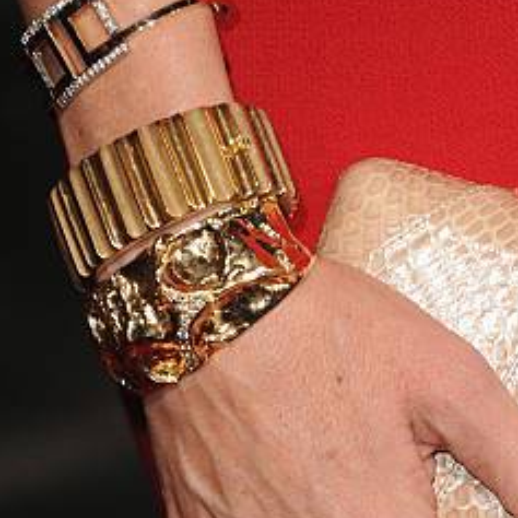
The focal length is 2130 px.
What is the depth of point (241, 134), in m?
0.587
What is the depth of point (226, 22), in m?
0.633
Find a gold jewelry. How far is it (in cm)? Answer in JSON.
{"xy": [167, 182], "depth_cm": 58.2}
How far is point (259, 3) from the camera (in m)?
0.635
